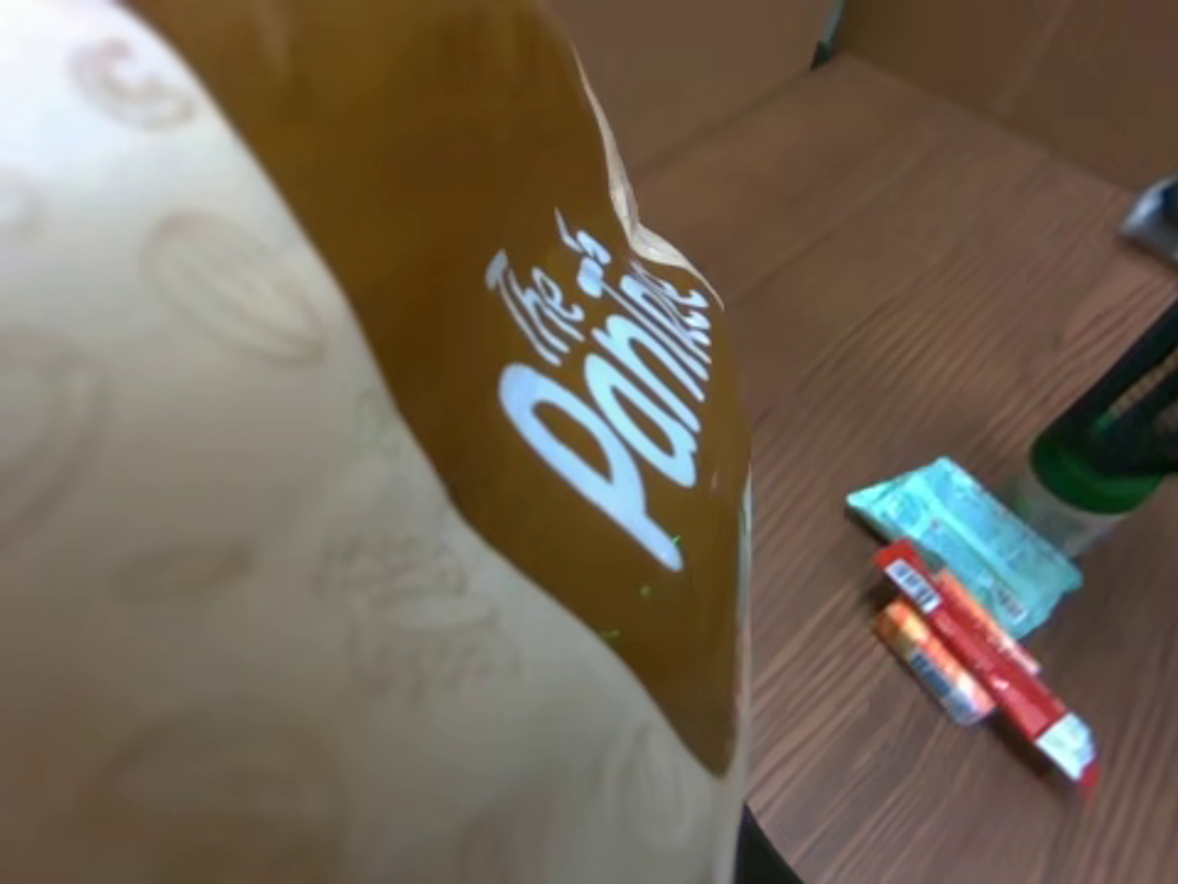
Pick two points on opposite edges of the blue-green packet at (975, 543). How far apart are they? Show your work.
Real span ~ 12.1 cm
Edge pixels: (892, 479), (1054, 603)
Span in the image = sqrt((1054 - 892)**2 + (603 - 479)**2) = 204 px
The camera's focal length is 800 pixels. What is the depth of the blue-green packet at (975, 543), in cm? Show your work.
Distance from the camera = focal length * real span / span in the image = 800 * 12.1 / 204 = 47.5 cm
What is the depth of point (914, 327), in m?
0.646
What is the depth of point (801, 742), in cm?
44.4
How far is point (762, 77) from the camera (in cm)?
80.4
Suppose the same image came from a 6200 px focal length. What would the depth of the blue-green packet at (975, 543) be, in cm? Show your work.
Distance from the camera = focal length * real span / span in the image = 6200 * 12.1 / 204 = 367.7 cm
